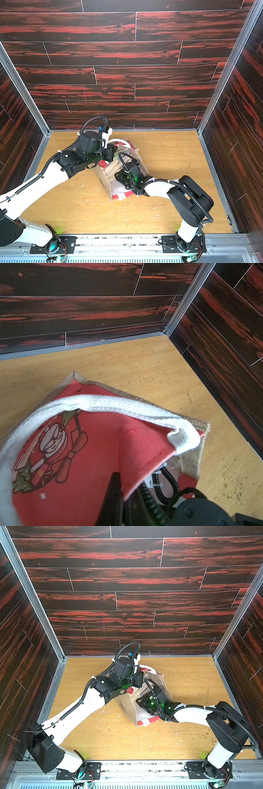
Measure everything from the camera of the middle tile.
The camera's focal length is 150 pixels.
farther target (the spot at (19, 322), the spot at (214, 448))	spot at (214, 448)
the spot at (6, 353) depth estimate (millimeters)	405
camera depth of the spot at (66, 275) (millimeters)	337
